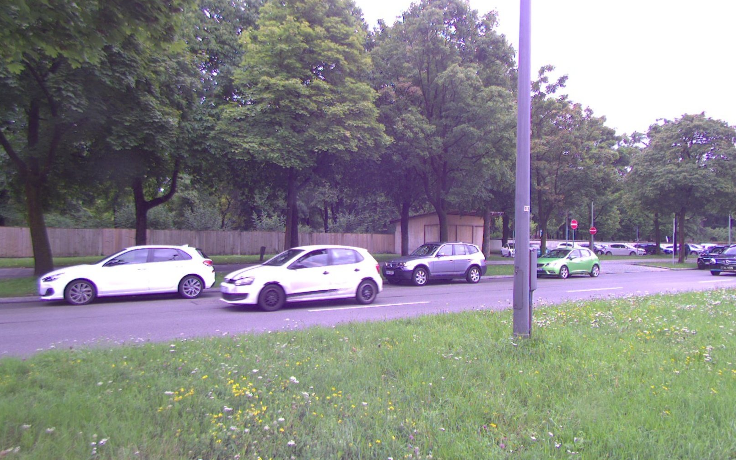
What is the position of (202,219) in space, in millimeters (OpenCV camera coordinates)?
(-12491, -787, 33672)

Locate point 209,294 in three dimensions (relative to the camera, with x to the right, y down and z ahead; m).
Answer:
(-4.47, 1.74, 12.63)

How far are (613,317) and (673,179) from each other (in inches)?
1240

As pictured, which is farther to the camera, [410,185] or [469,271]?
[410,185]

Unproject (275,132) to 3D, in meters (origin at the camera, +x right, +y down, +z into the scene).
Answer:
(-3.19, -3.21, 15.55)

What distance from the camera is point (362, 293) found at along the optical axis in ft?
36.5

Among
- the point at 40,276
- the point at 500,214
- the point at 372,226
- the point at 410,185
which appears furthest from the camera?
the point at 500,214

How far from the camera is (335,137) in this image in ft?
49.8

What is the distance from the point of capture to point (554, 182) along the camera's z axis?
27594mm

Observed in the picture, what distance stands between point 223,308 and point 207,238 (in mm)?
25474

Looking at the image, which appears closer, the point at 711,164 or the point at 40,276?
the point at 40,276

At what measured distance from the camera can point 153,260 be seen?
12105 millimetres

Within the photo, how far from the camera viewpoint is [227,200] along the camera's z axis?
67.5 metres

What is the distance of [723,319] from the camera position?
7131 millimetres

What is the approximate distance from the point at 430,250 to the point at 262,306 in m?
8.85

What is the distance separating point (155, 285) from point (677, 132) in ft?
121

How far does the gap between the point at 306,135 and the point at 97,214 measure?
70.9 meters

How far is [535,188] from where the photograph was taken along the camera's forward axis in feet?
89.5

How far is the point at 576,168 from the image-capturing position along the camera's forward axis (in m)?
25.8

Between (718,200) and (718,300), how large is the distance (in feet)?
109

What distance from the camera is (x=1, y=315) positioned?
8649 millimetres

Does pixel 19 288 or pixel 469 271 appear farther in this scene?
pixel 469 271

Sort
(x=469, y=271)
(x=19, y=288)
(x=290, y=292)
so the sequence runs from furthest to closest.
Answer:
(x=469, y=271)
(x=19, y=288)
(x=290, y=292)
